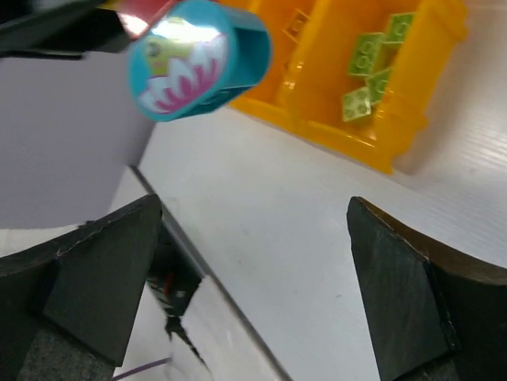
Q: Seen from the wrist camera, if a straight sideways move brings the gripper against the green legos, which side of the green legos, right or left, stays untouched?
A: right
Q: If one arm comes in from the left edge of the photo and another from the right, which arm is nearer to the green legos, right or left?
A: right
